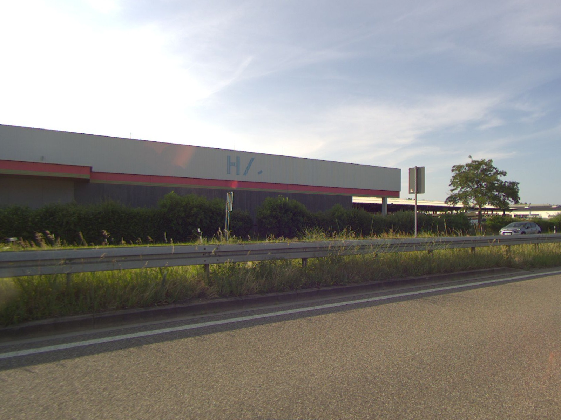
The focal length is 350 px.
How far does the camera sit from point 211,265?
601 cm

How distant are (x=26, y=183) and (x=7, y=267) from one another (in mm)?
32757

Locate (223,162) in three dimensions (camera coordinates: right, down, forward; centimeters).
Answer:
(-650, -525, 3976)

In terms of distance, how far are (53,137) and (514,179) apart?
2248 inches

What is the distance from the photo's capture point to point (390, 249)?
26.6ft

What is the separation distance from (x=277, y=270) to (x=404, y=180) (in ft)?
25.8

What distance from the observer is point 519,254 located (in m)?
10.1

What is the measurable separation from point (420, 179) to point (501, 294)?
20.1 ft

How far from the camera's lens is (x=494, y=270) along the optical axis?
29.0ft

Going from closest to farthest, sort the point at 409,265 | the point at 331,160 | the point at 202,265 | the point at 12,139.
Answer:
1. the point at 202,265
2. the point at 409,265
3. the point at 12,139
4. the point at 331,160

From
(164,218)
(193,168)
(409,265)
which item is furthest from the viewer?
(193,168)

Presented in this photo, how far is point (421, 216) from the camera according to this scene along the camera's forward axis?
41540 millimetres

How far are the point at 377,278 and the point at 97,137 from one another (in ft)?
111

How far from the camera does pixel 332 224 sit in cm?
3516

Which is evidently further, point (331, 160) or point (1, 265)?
point (331, 160)

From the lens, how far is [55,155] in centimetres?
3186

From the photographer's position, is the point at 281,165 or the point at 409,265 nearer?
the point at 409,265

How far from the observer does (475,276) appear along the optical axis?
806cm

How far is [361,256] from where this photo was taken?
710 centimetres

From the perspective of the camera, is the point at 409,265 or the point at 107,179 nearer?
the point at 409,265

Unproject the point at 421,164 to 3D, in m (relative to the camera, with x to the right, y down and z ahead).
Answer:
(4.89, -1.51, 11.90)

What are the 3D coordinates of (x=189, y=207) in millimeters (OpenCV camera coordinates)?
(-7386, -185, 28160)

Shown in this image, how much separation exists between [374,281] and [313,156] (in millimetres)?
40078
